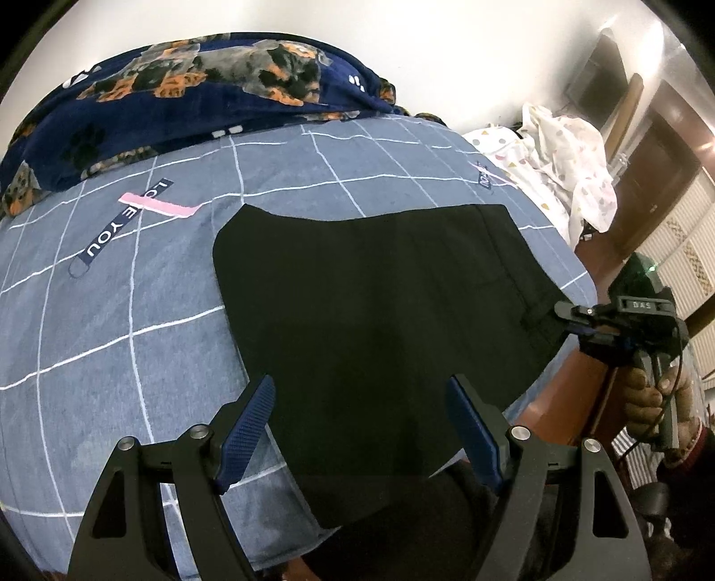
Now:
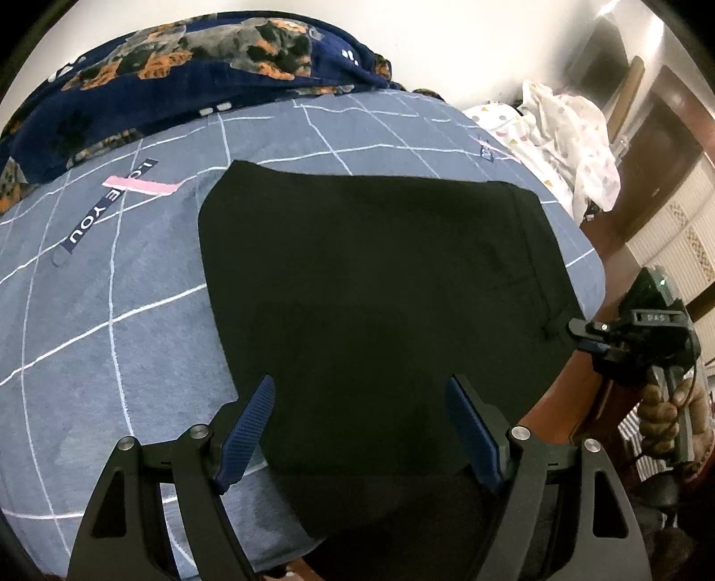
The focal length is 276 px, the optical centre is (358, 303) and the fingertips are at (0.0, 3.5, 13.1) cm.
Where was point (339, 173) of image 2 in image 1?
[344, 203]
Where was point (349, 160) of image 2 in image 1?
[354, 190]
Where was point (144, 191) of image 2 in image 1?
[160, 212]
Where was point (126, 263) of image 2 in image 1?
[145, 282]
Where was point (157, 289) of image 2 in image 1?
[176, 308]
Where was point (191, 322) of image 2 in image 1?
[209, 340]
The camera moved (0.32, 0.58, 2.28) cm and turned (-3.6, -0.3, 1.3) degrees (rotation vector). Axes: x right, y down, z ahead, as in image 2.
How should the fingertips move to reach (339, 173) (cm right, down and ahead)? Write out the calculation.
In image 1: (344, 203)
Lens distortion: too large to triangulate
Depth by eye: about 26.6 cm
Right of the camera: about -1.9 cm
Down from the camera: about -13.6 cm
From the fingertips = (right, down, depth) - fingertips = (-1.9, -13.6, 26.6) - (0.0, 3.5, 13.1) = (-1.9, -17.1, 13.5) cm
Would closing now pinch that exact spot? no
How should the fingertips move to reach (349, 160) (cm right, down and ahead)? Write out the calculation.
In image 1: (354, 190)
Lens distortion: too large to triangulate
Depth by eye: about 28.2 cm
Right of the camera: about -1.0 cm
Down from the camera: about -16.1 cm
From the fingertips = (right, down, depth) - fingertips = (-1.0, -16.1, 28.2) - (0.0, 3.5, 13.1) = (-1.0, -19.6, 15.1) cm
Would closing now pinch that exact spot? no
